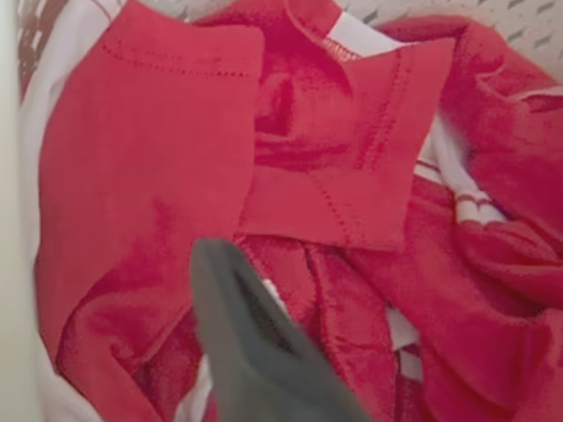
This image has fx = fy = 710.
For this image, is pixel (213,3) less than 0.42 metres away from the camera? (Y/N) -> Y
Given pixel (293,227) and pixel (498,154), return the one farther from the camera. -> pixel (498,154)
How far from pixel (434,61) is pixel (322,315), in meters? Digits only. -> 0.089
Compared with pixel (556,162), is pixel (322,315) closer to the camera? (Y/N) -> Y
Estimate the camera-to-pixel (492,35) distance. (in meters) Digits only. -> 0.264
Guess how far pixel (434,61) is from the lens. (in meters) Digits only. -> 0.239
